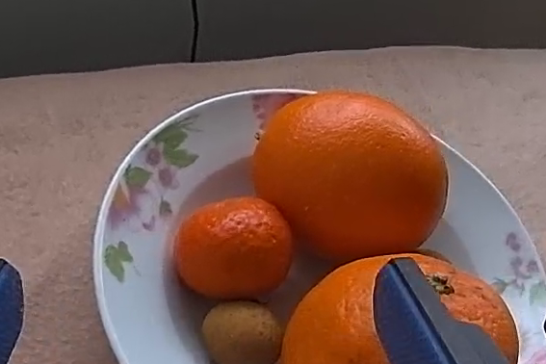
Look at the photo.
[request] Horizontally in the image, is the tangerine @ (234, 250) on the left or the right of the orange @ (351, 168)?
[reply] left
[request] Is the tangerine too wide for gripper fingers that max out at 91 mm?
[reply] No.
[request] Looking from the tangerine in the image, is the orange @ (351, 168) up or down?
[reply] up
